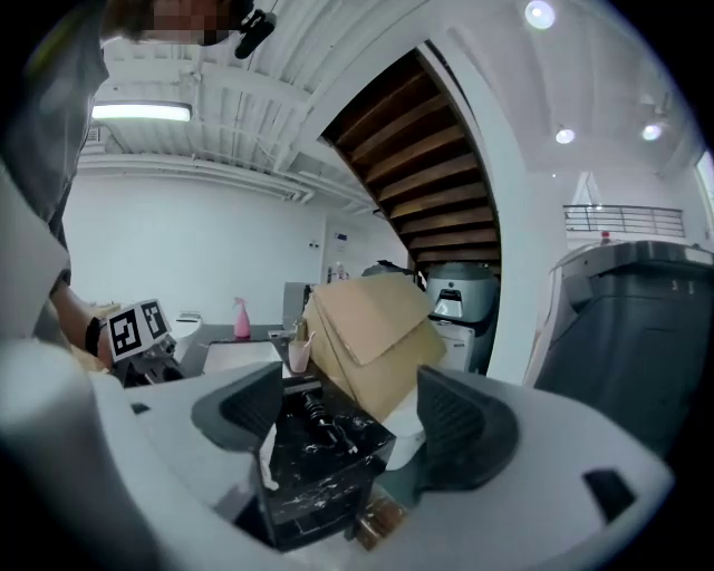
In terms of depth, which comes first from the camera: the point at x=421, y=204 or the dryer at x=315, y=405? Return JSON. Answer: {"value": "dryer at x=315, y=405"}
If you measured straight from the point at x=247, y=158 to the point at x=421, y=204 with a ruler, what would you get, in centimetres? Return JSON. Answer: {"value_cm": 235.6}
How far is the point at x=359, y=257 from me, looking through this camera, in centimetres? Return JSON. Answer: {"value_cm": 341.3}
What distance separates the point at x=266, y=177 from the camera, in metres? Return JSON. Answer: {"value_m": 1.900}
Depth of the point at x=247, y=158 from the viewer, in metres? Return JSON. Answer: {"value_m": 1.797}
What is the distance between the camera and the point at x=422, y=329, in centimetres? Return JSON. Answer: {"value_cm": 66.8}
